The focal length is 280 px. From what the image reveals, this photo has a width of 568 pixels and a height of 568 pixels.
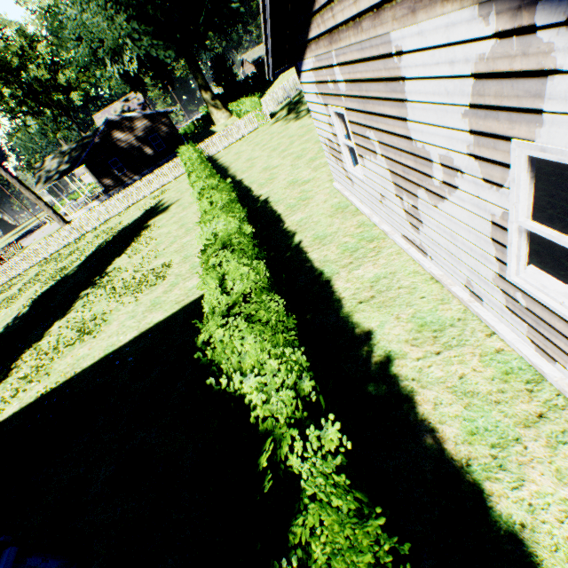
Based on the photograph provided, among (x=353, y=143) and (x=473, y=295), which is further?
(x=353, y=143)

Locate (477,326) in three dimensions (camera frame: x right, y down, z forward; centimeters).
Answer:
(280, 61, 409)

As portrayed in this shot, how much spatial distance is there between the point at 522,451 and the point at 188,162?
16418mm

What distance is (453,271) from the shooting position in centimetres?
441

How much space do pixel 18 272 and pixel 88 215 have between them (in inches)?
375

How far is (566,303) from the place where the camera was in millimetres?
2662

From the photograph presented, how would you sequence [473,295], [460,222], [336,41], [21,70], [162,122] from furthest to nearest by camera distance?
[21,70], [162,122], [336,41], [473,295], [460,222]

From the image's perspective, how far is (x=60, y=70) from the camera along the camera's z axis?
134 ft

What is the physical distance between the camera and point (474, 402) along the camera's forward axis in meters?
3.45

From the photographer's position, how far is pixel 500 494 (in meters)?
2.80

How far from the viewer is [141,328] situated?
8383mm

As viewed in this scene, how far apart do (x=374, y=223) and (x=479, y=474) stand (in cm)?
519

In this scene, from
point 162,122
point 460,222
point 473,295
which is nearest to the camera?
point 460,222

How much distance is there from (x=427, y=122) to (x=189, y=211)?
46.2 feet

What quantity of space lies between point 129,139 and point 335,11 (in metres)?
33.0

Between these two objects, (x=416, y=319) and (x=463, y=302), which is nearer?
(x=463, y=302)

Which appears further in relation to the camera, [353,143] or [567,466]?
[353,143]

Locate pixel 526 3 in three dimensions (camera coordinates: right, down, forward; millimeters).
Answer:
(1507, -1738, 1763)

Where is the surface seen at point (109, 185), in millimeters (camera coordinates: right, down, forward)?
(-19237, -10916, 31328)

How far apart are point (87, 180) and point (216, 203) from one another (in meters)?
71.9

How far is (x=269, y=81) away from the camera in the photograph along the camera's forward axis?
5275 cm

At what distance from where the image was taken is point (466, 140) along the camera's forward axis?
2811 mm

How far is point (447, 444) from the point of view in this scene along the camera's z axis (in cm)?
327
